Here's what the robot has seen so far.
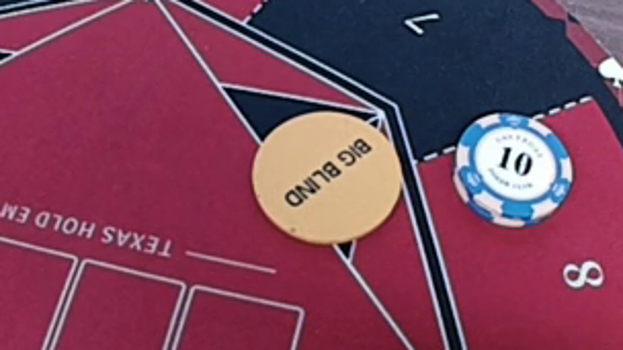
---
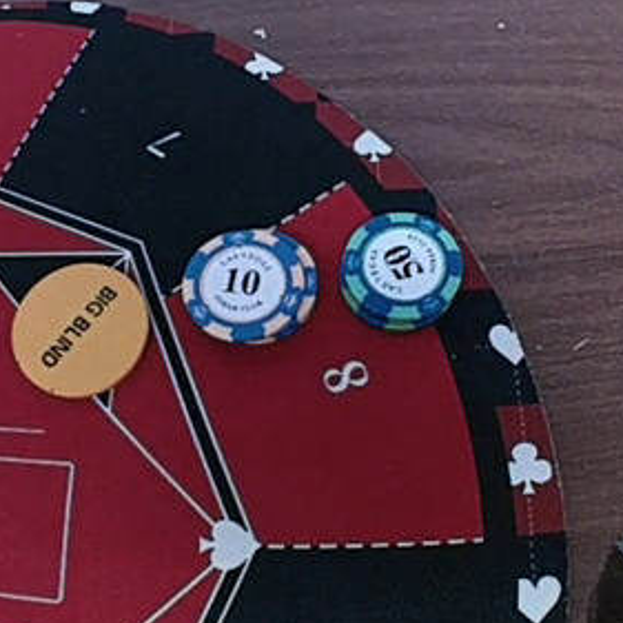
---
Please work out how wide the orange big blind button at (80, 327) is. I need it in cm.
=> ~4.9 cm.
